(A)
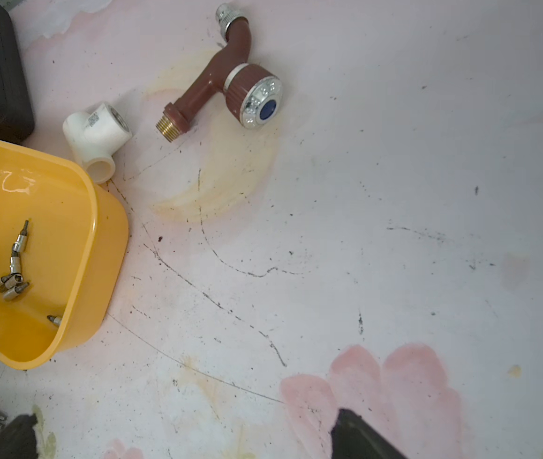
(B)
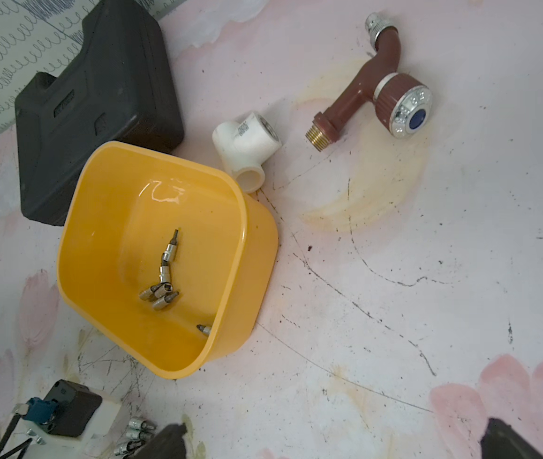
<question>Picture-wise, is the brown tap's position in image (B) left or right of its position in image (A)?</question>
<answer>right</answer>
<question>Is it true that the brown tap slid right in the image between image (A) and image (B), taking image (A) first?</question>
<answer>yes</answer>
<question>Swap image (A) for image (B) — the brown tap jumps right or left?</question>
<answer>right</answer>
